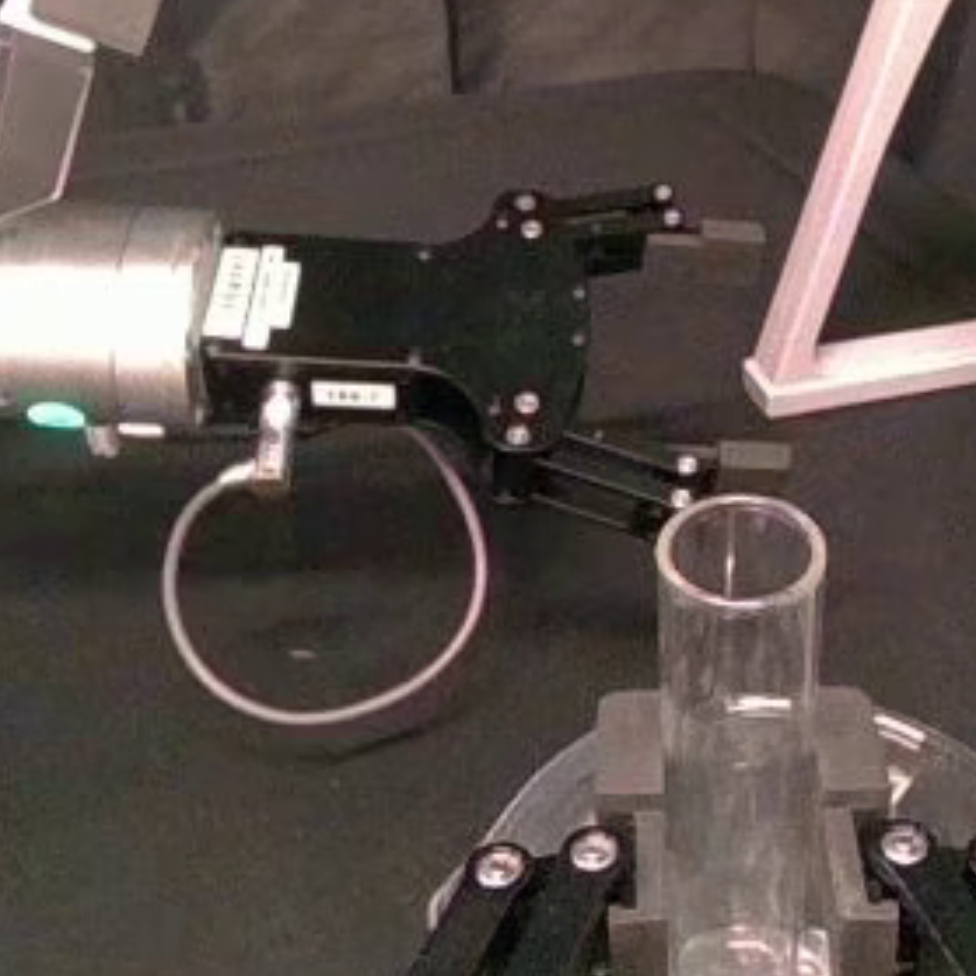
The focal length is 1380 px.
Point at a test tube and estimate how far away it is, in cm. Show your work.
Location: (739, 554)
Edge pixels: (666, 755), (813, 755)
Size in pixels = 813 - 666 = 147 px
Real size ≈ 1.5 cm
Depth = focal length × real size / size in pixels = 1380 × 1.5 / 147 = 14.1 cm
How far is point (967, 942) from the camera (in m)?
0.127
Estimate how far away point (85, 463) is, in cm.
48.1
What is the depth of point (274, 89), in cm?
76.3
